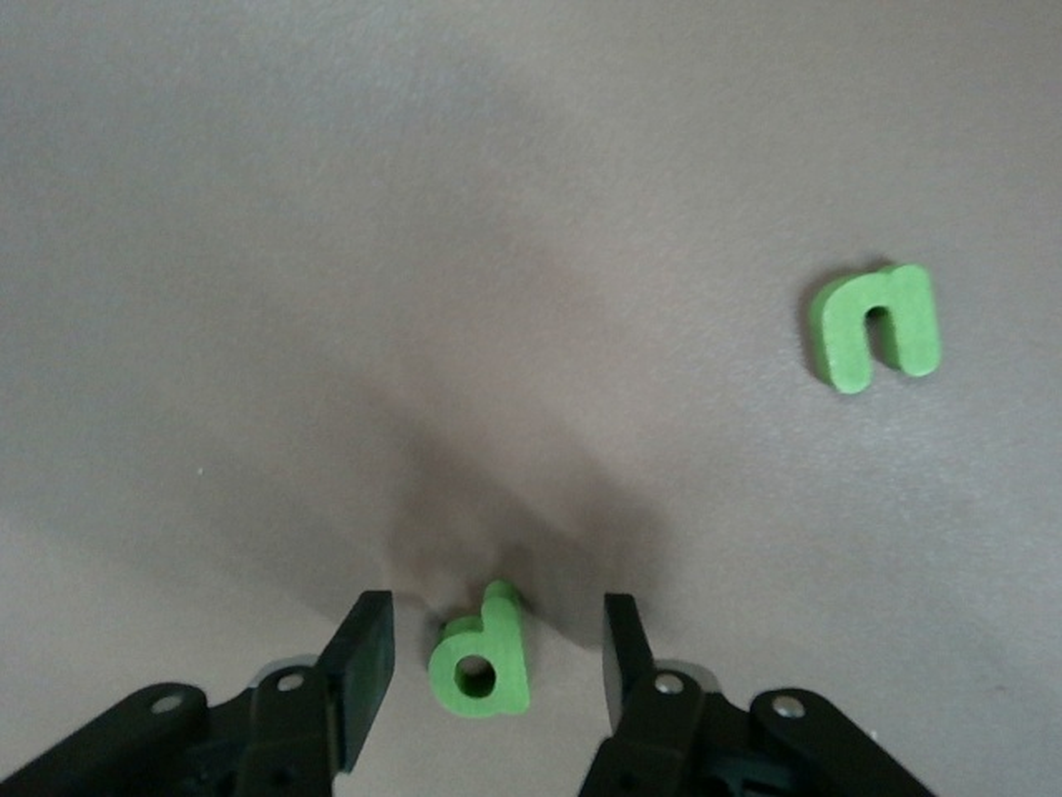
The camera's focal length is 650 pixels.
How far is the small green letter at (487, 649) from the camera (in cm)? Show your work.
Physical size ≈ 2.2 cm
Endpoints: (432, 655), (521, 646)
Size in pixels = √((521 - 432)² + (655 - 646)²) = 89 px
Depth = focal length × physical size / size in pixels = 650 × 2.2 / 89 = 16.1 cm
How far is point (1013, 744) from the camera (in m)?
0.160
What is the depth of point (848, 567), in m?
0.153
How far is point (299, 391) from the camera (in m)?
0.151
